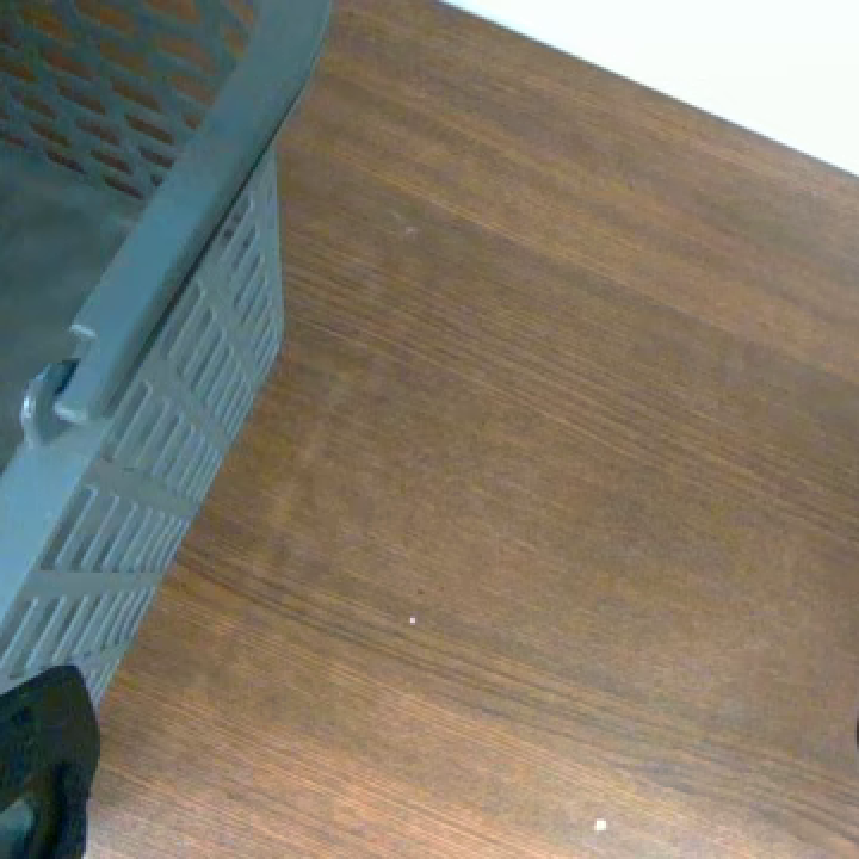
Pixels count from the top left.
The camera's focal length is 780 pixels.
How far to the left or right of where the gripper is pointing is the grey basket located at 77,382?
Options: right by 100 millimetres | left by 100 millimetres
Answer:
left by 100 millimetres
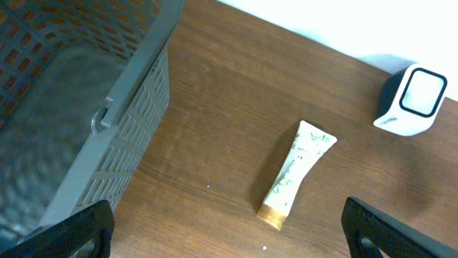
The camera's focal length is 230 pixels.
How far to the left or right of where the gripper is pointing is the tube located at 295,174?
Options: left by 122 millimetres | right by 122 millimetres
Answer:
right by 122 millimetres
